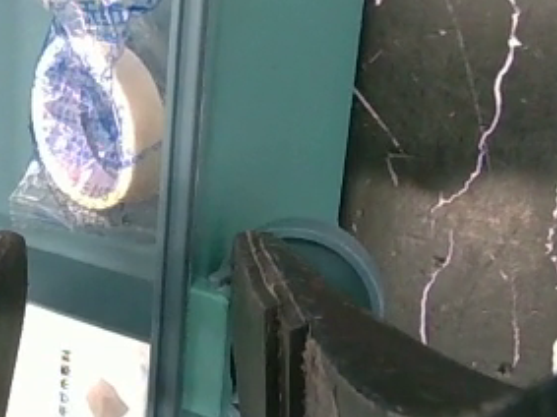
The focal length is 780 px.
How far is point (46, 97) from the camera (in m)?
0.173
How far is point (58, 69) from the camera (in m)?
0.170
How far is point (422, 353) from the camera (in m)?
0.085
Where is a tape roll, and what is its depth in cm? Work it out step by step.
Position in the image: (95, 99)
Opposite edges: (89, 207), (103, 44)
Apparent size = √((103 − 89)² + (207 − 44)²) = 164 px
Real size ≈ 3.7 cm
Distance = focal length × real size / apparent size = 780 × 3.7 / 164 = 17.6 cm
